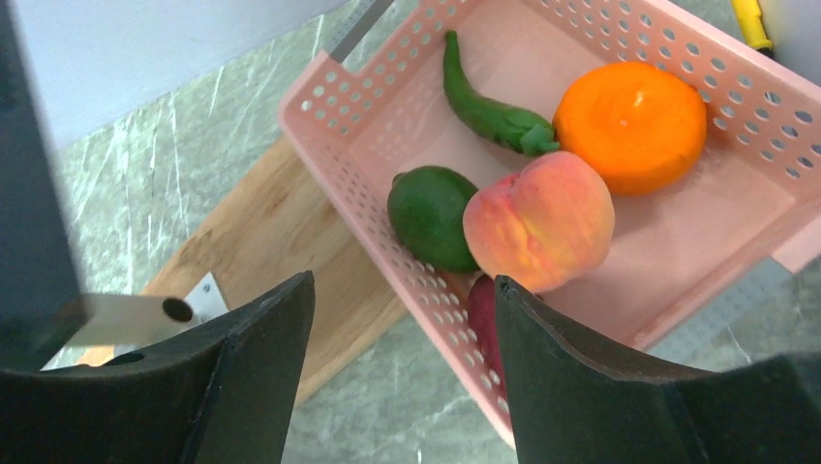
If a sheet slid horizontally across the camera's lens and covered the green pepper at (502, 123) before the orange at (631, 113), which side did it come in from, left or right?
Left
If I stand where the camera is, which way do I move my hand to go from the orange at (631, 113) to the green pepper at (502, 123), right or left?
Left
